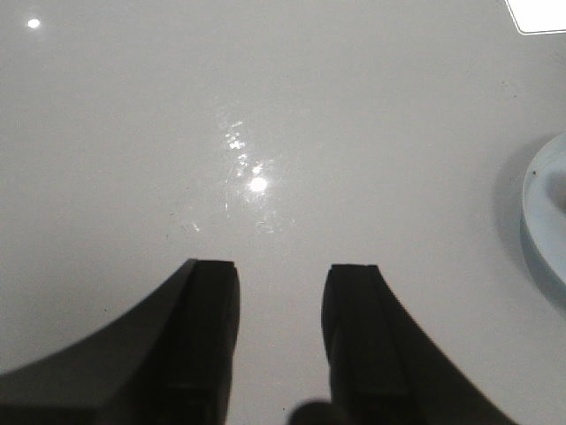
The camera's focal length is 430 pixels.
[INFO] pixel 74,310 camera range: 35.2 centimetres
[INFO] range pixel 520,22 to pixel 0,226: 56.3 centimetres
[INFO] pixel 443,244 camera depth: 36.2 centimetres
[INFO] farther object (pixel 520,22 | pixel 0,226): Pixel 520,22
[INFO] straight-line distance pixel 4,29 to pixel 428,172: 50.7 centimetres
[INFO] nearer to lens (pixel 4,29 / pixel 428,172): Pixel 428,172
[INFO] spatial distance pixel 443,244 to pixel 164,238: 23.6 centimetres
